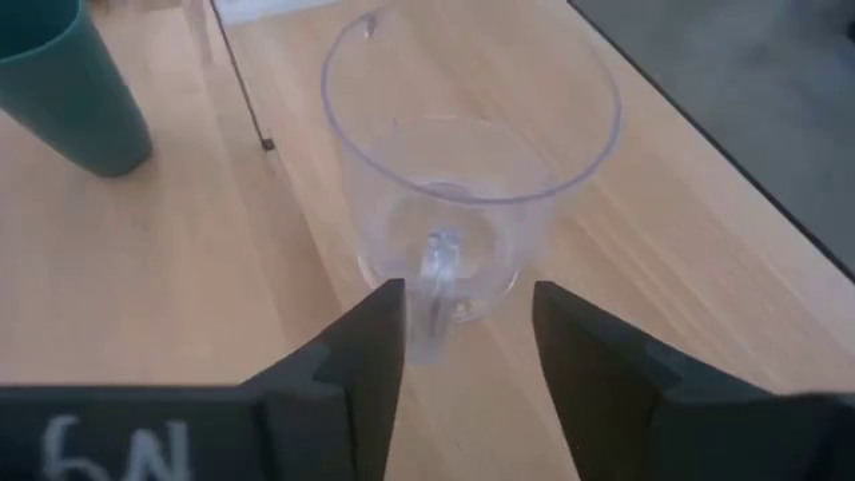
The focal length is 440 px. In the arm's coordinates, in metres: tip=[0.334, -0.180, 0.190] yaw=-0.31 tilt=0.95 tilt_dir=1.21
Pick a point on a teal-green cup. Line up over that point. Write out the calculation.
Teal-green cup: pixel (67, 99)
Going straight down, the gripper lands at: (446, 381)
Gap right in the image ≈ -0.242 m
Gap up in the image ≈ 0.192 m
Image right, in the arm's axes = (cos(yaw), sin(yaw)) = (cos(-0.31), sin(-0.31)) = (0.952, -0.305)
Image up, in the arm's axes = (-sin(yaw), cos(yaw)) = (0.305, 0.952)
Move = gap right * image right + gap up * image up = -0.242 * (0.952, -0.305) + 0.192 * (0.305, 0.952) = (-0.172, 0.257) m
Target = tip + move = (0.334, -0.180) + (-0.172, 0.257) = (0.162, 0.077) m
Distance to move = sqrt((-0.172)^2 + 0.257^2) = 0.309 m
Lined up before moving (within 0.02 m)? 0.309 >= 0.02, so no
